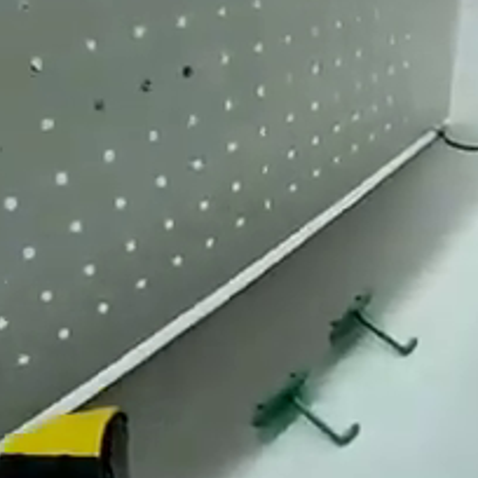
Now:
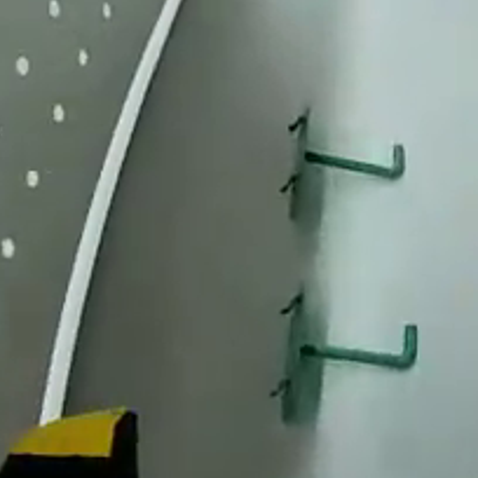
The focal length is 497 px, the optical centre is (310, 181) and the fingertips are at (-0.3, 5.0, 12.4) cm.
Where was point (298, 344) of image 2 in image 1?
[289, 394]
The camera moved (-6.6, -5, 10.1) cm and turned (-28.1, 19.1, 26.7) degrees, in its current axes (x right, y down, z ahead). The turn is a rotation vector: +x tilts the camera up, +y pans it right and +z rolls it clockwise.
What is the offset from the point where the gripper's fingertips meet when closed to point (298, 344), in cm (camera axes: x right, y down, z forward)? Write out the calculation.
In image 1: (289, 394)
Lens distortion: too large to triangulate
Depth by eye ≈ 16.1 cm
Right of the camera ≈ -0.4 cm
Down from the camera ≈ 5.5 cm
From the fingertips = (right, down, depth) - fingertips = (-0.4, 5.5, 16.1) - (-0.3, 5.0, 12.4) = (-0.1, 0.5, 3.7) cm
If I closed now, would that point be between the fingertips? no
